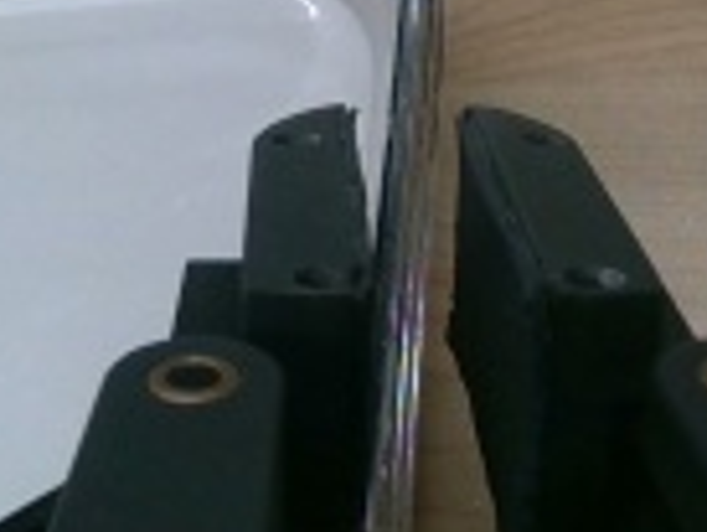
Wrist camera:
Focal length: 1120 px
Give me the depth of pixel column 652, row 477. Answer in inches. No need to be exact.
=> 3
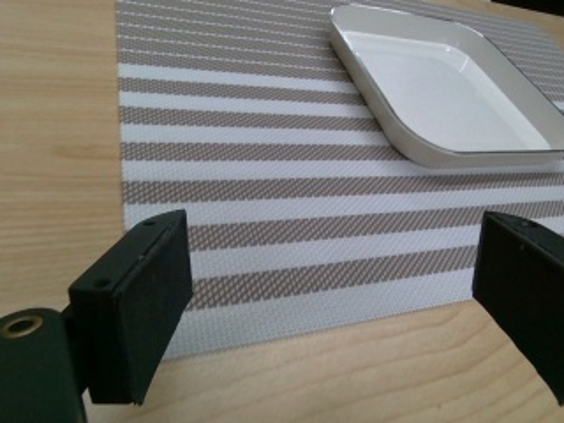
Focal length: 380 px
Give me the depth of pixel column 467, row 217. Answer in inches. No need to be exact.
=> 8
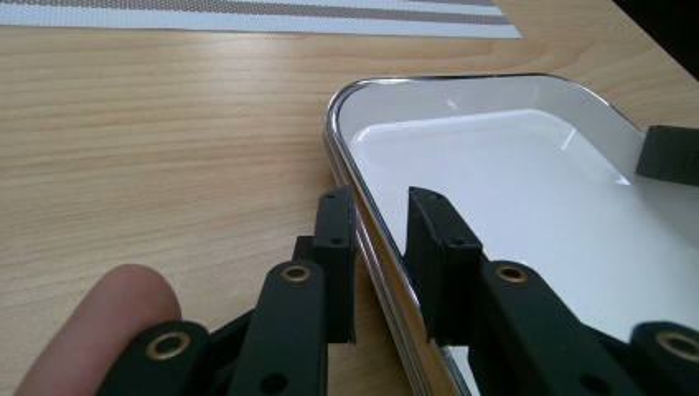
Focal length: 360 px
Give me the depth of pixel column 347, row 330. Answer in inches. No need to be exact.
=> 3
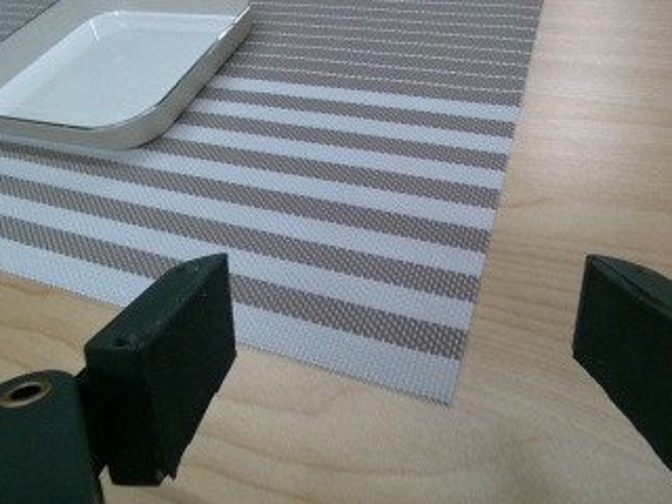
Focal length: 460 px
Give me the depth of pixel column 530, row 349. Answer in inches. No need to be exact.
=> 6
